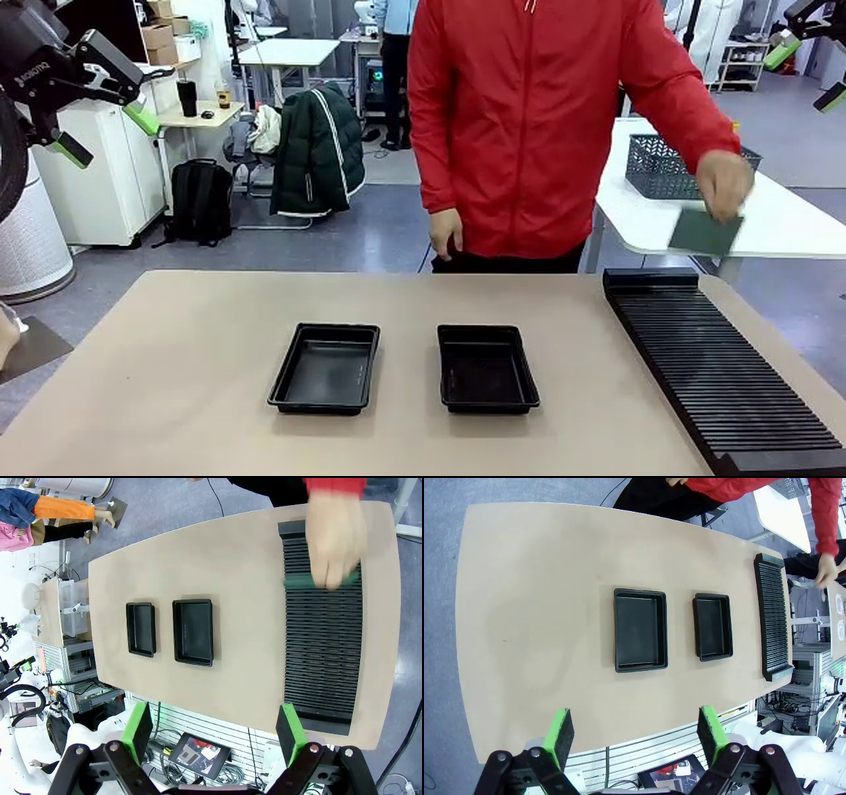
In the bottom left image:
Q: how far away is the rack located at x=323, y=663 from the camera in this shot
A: around 49.5 centimeters
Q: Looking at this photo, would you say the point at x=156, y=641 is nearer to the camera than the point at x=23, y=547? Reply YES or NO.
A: YES
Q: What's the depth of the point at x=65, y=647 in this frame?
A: around 177.0 centimeters
